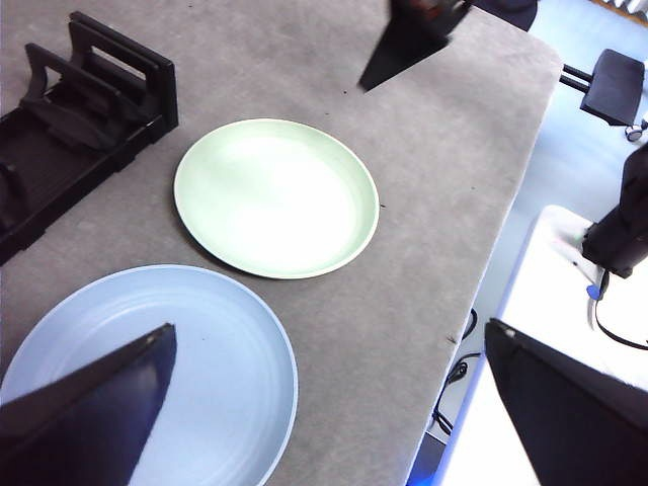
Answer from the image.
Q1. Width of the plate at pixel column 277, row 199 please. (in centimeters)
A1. around 20.2 centimetres

